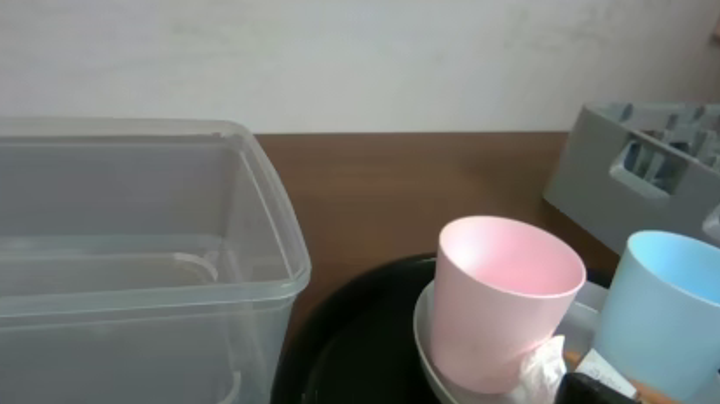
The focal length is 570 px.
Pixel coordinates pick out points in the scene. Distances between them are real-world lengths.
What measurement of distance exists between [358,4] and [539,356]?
1.442ft

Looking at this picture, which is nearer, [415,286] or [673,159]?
[415,286]

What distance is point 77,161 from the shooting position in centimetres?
35.7

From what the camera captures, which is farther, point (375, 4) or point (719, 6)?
point (719, 6)

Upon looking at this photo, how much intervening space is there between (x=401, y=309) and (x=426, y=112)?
0.377m

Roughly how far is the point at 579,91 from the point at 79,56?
0.638 meters

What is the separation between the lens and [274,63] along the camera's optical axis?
2.022 ft

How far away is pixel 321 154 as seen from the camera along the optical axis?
0.631 metres

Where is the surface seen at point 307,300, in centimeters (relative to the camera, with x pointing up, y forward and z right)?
(-7.0, 40.2, -3.8)

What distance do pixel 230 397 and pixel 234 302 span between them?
7.3 centimetres

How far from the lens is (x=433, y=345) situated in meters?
0.352

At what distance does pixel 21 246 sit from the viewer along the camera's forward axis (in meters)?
0.375

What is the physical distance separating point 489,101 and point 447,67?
8.6 cm

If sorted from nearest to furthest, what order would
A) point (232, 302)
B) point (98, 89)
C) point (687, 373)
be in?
1. point (232, 302)
2. point (687, 373)
3. point (98, 89)

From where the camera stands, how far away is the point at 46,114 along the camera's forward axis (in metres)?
0.541

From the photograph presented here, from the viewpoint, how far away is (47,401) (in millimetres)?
237

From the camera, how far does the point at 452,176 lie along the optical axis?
63.8cm

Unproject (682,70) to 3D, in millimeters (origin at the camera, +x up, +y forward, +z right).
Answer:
(187, 870, 452)

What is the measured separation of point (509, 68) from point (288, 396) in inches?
22.42

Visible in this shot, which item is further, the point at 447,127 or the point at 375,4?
the point at 447,127

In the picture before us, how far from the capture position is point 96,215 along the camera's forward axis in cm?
38.5

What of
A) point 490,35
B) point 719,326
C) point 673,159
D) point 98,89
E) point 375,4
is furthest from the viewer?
point 490,35

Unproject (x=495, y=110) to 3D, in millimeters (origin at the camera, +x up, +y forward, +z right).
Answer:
(120, 772, 174)
